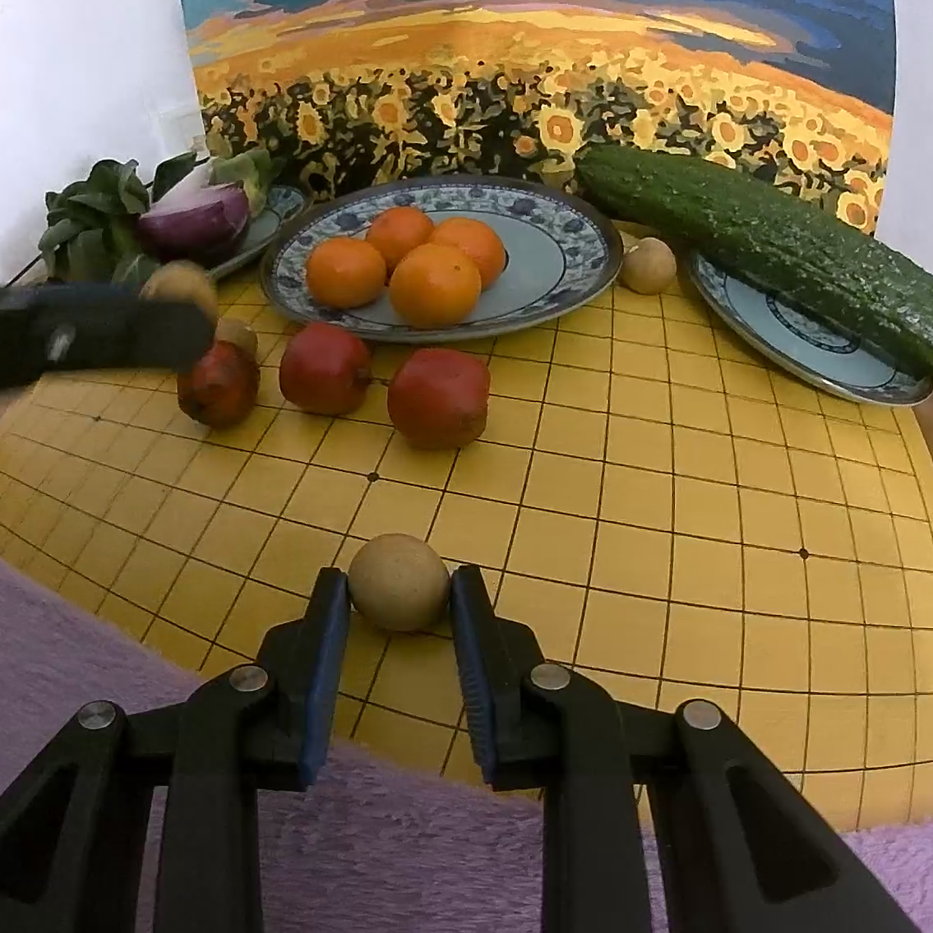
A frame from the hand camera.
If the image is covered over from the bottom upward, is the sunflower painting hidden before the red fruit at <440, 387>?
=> No
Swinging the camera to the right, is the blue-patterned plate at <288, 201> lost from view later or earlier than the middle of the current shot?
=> Earlier
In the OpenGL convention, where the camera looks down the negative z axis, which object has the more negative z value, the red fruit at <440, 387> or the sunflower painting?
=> The sunflower painting
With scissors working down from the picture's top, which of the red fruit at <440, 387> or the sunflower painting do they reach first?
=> The sunflower painting
